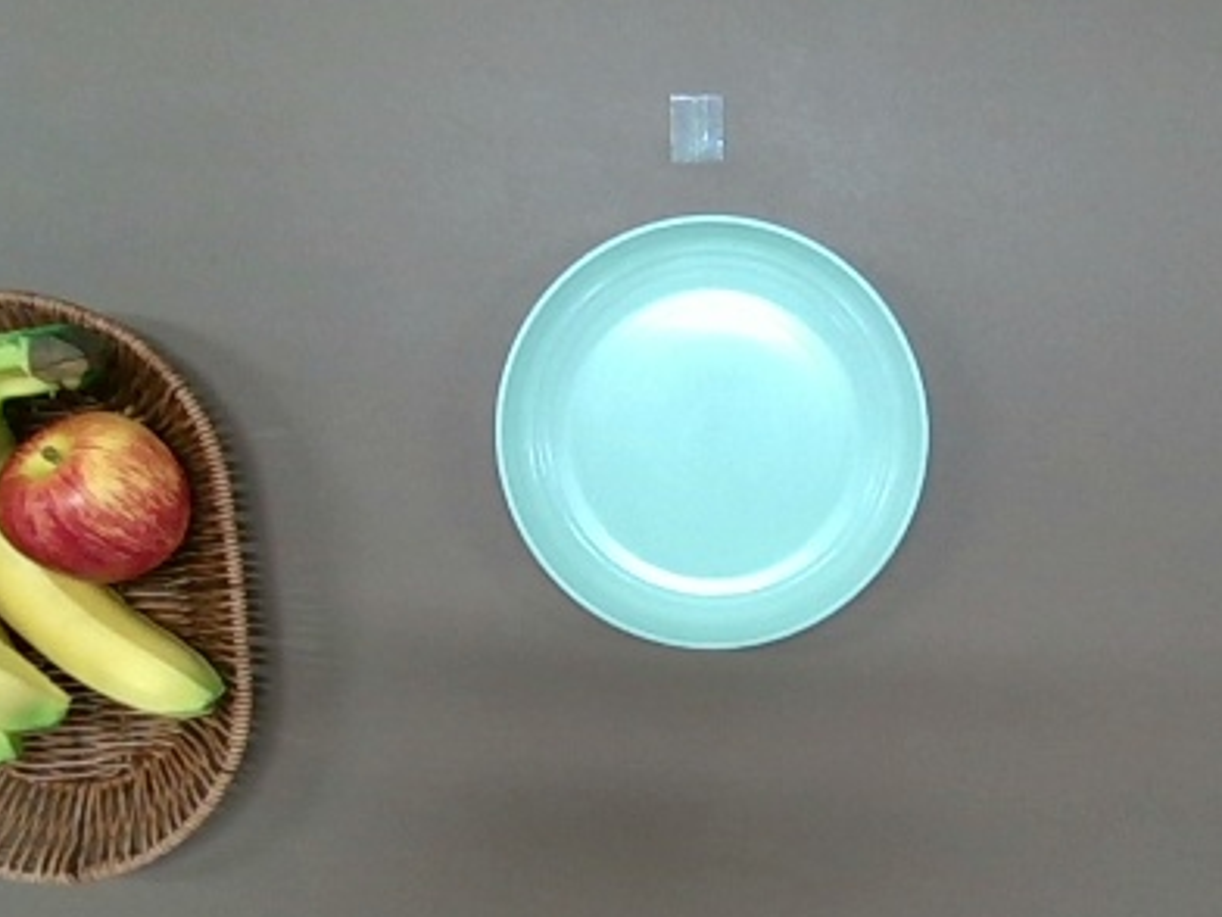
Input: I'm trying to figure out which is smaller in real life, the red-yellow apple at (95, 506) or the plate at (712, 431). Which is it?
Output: red-yellow apple
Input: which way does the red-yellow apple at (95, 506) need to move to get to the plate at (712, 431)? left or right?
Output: right
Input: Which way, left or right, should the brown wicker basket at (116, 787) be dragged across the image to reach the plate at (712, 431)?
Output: right
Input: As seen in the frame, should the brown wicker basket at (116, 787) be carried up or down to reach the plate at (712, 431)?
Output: up
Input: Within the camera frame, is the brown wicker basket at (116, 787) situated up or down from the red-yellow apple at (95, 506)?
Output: down
